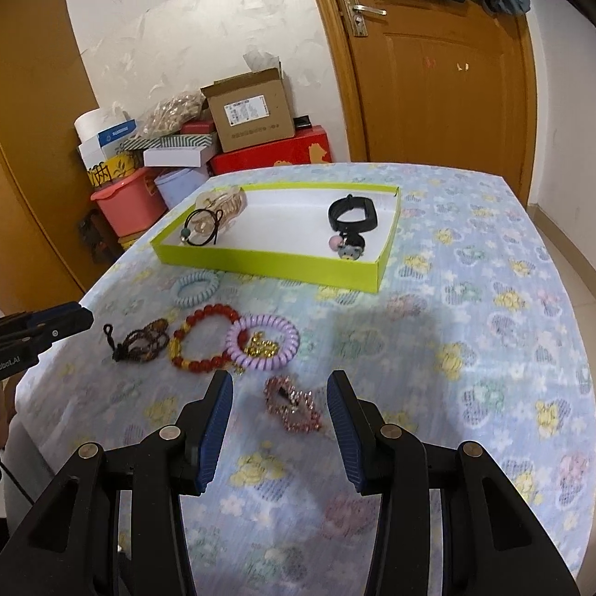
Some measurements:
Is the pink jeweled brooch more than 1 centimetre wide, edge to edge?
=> yep
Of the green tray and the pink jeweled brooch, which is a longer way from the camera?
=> green tray
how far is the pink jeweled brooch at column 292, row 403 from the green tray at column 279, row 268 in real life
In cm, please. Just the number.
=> 12.4
